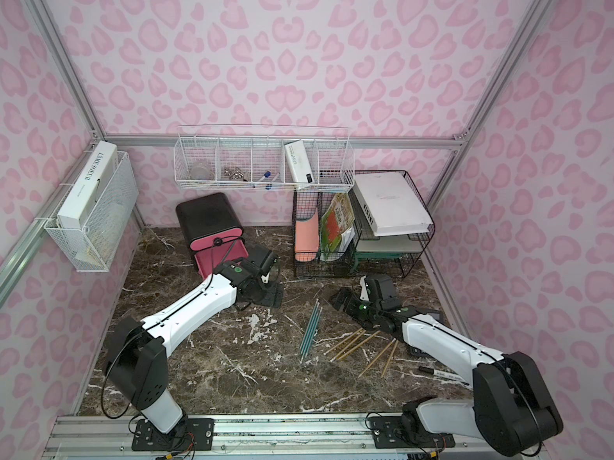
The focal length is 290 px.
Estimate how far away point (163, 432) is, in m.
0.618
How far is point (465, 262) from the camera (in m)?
1.015
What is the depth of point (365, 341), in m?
0.905
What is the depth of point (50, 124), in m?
0.764
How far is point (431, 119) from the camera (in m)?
0.936
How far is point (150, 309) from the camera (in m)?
0.988
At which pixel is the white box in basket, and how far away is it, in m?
(300, 166), 0.935 m
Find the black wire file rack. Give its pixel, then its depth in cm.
(327, 231), 111.0 cm
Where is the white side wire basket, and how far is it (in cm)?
(93, 247), 73.8 cm
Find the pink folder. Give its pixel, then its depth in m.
(307, 233), 1.196 m
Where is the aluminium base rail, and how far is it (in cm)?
(113, 436), 76.3 cm
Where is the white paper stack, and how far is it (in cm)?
(393, 207), 93.7 cm
